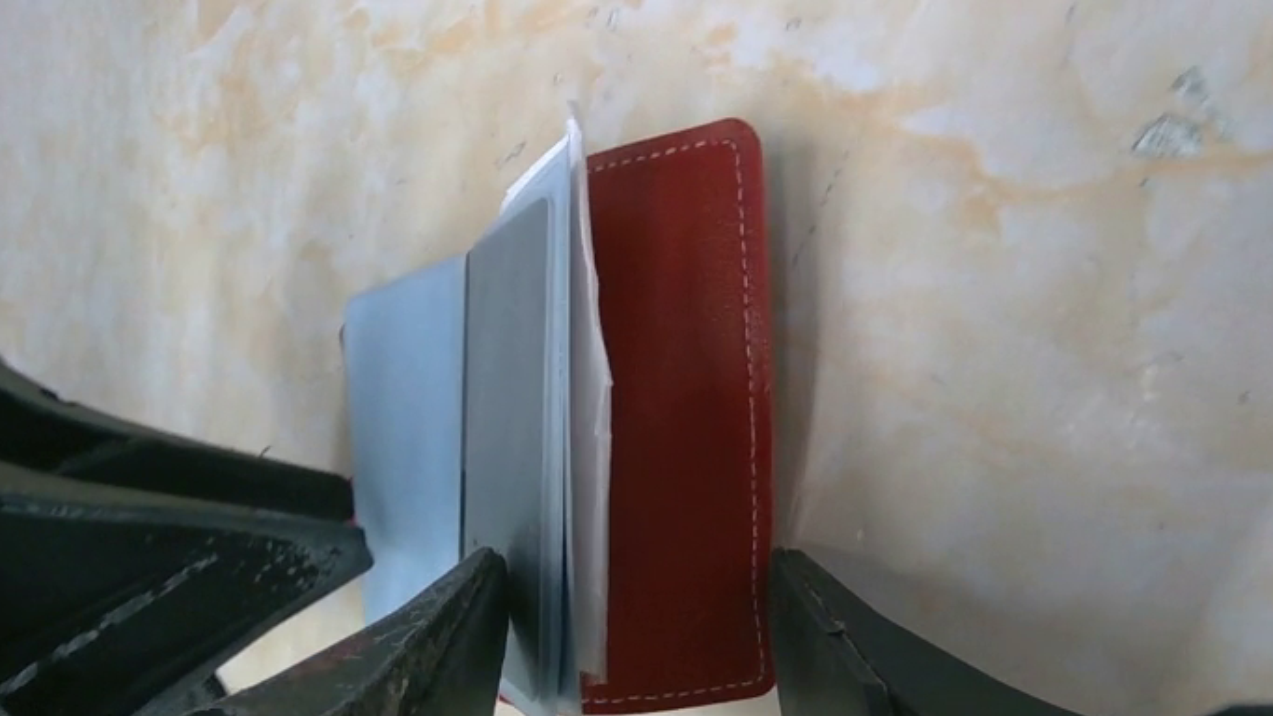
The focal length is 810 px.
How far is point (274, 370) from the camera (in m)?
0.28
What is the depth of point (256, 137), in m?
0.28
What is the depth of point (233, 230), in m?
0.29
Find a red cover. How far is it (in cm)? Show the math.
Location: (677, 185)
Opposite edges: (678, 133), (678, 707)
Span in pixels = 707 - 133 = 574 px
Actual span ≈ 10.3 cm
Distance from the camera = focal length · actual span / span in pixels = 810 · 10.3 / 574 = 14.5 cm
